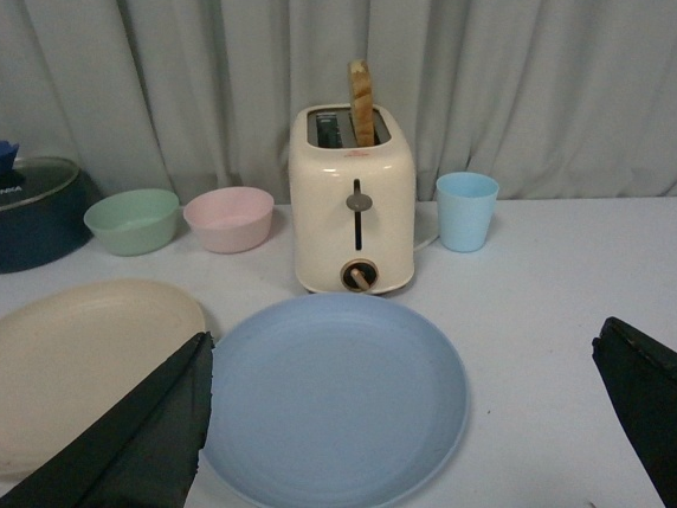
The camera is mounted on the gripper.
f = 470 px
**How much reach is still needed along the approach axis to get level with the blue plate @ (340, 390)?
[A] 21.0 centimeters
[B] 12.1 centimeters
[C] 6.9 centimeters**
[A]

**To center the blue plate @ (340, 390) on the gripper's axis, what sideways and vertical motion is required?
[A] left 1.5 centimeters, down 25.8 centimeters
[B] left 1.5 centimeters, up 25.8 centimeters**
[A]

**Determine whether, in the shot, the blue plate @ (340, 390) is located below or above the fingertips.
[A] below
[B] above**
[A]

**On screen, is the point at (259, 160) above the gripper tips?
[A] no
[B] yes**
[B]

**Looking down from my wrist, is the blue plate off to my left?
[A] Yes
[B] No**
[A]

